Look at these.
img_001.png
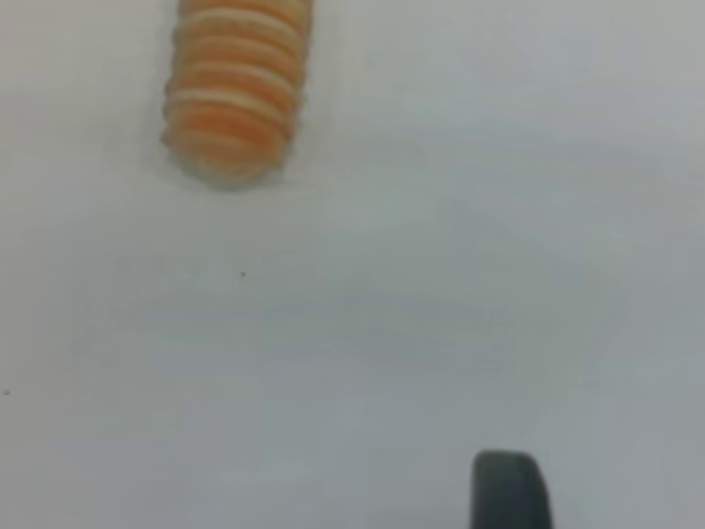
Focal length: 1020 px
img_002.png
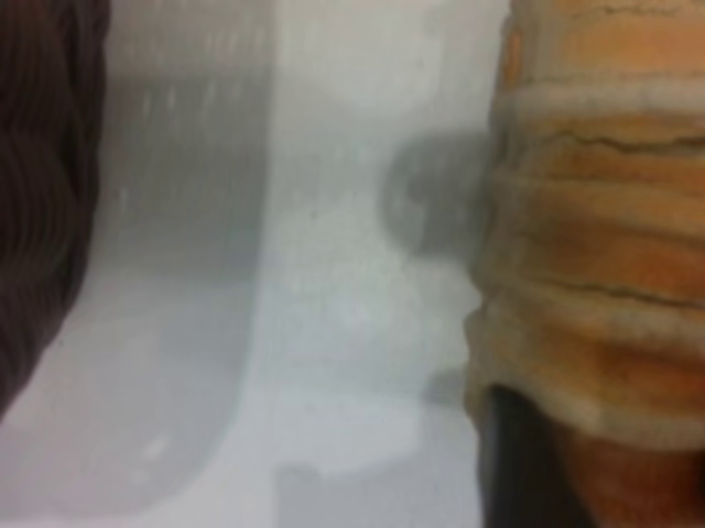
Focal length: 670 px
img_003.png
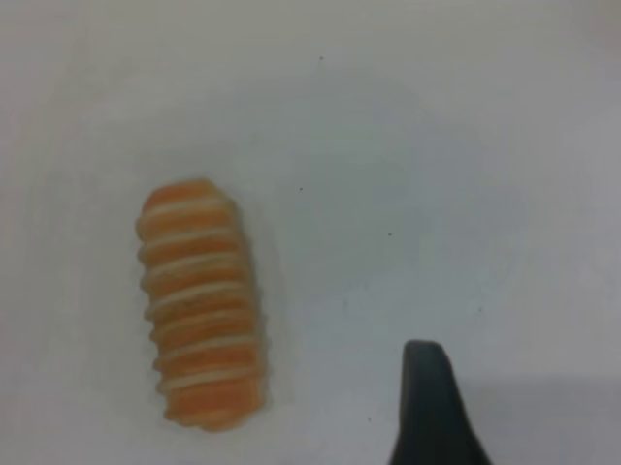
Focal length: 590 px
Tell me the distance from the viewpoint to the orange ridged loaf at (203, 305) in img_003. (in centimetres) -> 32.2
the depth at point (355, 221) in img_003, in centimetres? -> 36.8
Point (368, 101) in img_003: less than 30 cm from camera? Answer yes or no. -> no
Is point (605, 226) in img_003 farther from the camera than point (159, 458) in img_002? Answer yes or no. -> yes
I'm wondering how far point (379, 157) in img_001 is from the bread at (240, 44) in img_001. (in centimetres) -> 8.5
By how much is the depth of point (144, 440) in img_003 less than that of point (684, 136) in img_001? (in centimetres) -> 16.0
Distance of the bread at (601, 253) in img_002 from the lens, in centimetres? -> 9.2
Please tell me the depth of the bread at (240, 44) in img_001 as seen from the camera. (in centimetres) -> 46.4
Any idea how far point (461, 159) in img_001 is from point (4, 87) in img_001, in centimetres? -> 22.4
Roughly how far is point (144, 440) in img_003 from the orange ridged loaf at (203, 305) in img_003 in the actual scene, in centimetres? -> 9.2
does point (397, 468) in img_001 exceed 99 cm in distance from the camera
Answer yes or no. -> no
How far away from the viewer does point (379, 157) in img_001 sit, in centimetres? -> 49.2
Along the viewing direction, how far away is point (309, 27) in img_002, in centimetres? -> 13.8
